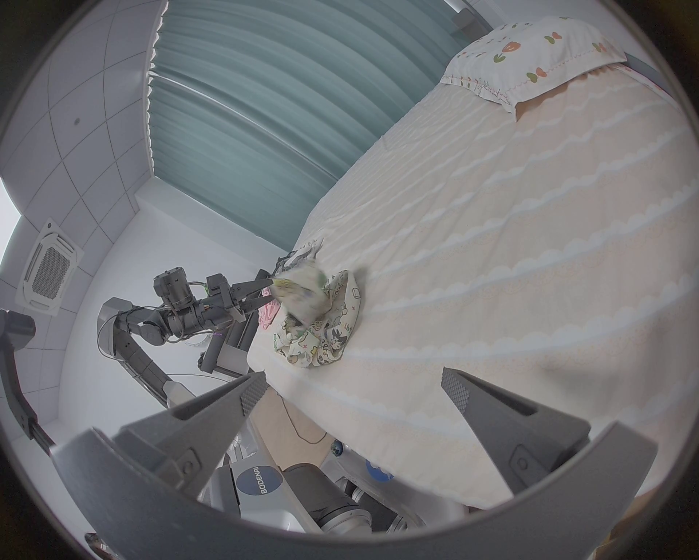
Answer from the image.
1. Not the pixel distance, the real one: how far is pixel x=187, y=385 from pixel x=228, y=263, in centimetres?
180.0 centimetres.
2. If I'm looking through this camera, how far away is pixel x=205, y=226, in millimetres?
2272 millimetres.
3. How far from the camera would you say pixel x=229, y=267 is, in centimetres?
242.9 centimetres.
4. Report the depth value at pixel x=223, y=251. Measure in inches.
94.4 inches.
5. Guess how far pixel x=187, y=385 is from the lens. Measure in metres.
1.840 metres.
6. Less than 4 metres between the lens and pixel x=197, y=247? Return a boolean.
True
